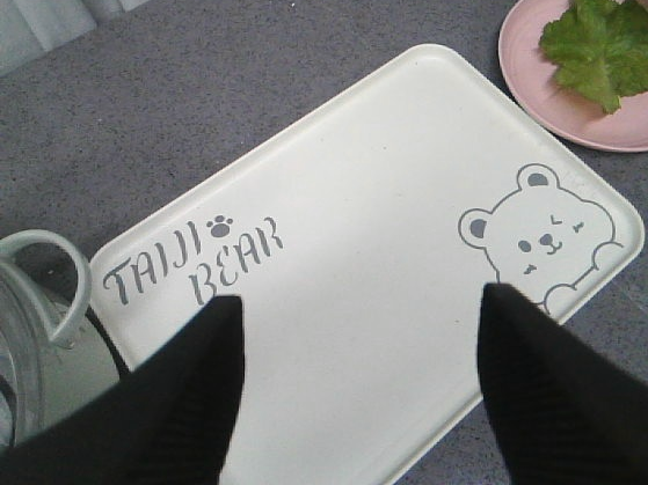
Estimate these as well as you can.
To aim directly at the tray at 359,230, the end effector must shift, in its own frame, down.
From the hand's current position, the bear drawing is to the right.
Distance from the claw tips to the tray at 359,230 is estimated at 13.6 inches.
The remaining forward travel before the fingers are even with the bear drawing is 12.3 inches.
